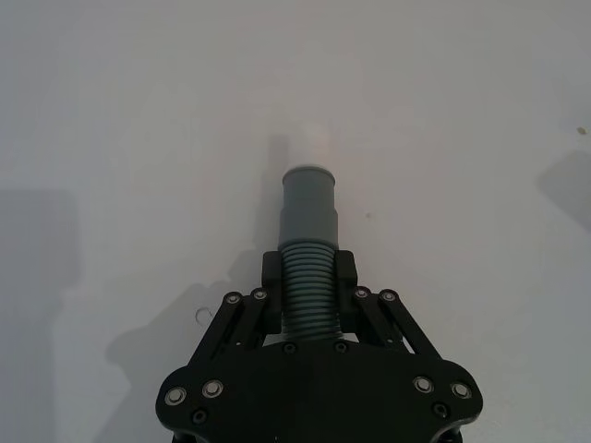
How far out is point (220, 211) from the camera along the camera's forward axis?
0.180 m

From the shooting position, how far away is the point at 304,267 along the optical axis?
155mm

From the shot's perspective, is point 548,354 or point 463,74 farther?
point 463,74

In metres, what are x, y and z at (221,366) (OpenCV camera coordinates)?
(-0.020, 0.040, 0.100)

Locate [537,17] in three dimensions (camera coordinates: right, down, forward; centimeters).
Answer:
(18.1, -15.2, 26.7)

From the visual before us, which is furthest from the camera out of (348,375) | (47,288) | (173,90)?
(173,90)

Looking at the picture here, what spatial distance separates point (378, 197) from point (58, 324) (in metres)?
0.160

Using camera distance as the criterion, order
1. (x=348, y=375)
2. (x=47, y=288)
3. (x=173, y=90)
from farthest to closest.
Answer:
(x=173, y=90), (x=47, y=288), (x=348, y=375)

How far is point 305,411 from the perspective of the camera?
88 millimetres

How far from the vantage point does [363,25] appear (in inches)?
9.51

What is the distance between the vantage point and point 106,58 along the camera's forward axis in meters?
0.210

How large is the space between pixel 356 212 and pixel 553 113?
0.155 metres

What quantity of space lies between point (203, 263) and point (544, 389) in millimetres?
167

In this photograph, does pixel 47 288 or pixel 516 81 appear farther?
pixel 516 81

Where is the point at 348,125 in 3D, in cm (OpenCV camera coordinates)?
(3.1, -5.6, 21.1)

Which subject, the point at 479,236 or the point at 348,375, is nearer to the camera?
the point at 348,375

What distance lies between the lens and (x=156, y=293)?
161 mm

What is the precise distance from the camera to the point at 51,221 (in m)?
0.172

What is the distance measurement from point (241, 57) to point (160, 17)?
59 millimetres

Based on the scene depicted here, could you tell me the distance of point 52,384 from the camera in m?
0.145

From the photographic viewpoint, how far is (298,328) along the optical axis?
145 mm

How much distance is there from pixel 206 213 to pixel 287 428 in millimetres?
116

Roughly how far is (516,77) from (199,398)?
26.5cm
